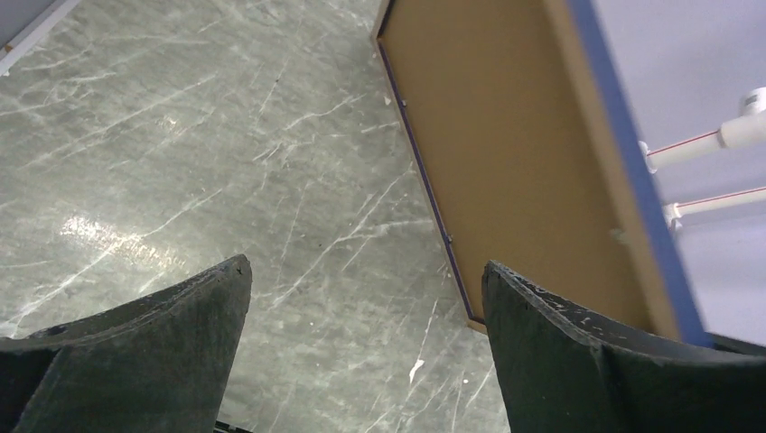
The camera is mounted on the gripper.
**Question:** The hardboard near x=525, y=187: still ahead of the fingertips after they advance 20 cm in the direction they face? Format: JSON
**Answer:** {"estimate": false}

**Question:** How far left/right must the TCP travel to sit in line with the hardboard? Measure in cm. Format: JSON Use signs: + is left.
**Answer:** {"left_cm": -12.7}

